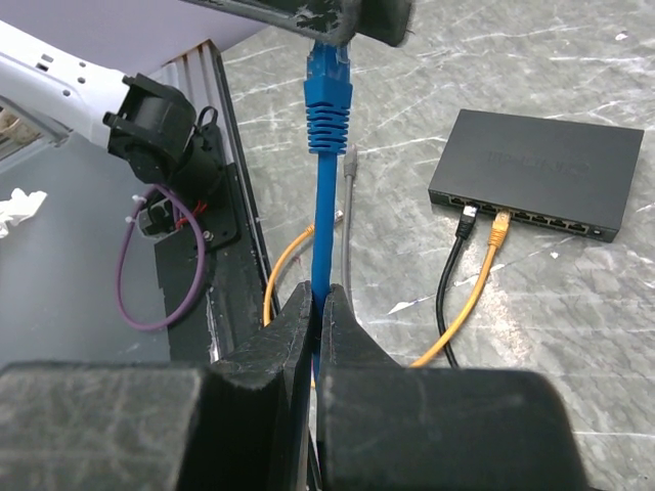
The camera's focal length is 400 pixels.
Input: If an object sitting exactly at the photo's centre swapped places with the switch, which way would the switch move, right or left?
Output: left
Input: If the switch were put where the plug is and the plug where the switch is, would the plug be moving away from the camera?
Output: yes
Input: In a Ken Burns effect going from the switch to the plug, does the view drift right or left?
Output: left
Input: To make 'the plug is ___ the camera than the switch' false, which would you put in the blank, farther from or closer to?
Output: farther from
